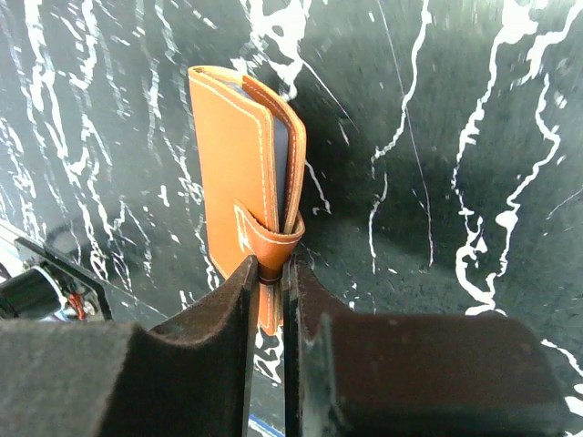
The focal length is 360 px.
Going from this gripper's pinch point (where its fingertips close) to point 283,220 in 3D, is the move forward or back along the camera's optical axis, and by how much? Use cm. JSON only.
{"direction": "back", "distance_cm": 1.8}

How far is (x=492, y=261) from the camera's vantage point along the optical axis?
0.149 m

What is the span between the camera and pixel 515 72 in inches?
4.72

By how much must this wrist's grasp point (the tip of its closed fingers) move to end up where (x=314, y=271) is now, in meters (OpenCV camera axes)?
(0.021, 0.012, 0.058)

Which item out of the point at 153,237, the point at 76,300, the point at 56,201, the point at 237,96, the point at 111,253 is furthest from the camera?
the point at 76,300

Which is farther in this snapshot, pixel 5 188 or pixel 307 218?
pixel 5 188

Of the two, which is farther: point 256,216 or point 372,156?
point 372,156

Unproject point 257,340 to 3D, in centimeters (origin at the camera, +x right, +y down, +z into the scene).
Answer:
(-2.6, 8.8, 26.8)

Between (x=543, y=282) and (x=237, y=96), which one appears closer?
(x=237, y=96)

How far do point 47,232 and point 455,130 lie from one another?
1.484ft

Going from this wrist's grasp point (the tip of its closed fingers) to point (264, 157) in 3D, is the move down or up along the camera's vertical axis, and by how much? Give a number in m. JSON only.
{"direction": "up", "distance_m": 0.038}

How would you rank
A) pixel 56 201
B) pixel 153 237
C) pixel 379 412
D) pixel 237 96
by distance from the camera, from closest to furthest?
pixel 379 412 < pixel 237 96 < pixel 153 237 < pixel 56 201

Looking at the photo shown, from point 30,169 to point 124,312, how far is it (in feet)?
0.592

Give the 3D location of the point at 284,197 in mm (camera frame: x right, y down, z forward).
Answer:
(-3, -9, 129)

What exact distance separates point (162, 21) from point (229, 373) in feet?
0.652

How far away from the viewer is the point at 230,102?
12.4 centimetres

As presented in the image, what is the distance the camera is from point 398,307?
18.5 centimetres

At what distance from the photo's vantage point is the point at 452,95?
0.133 metres

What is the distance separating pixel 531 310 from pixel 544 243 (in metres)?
0.032

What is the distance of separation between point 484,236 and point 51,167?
373 mm

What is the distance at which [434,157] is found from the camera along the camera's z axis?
14.5cm

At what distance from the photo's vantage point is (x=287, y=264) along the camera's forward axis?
13.2 centimetres

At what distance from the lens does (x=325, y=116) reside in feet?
0.540

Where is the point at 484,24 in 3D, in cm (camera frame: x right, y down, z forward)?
(6.5, -6.7, 11.9)

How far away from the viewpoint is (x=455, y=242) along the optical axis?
0.508ft

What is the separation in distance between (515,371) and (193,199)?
23.0cm

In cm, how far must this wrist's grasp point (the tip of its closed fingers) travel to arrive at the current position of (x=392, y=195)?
6.2
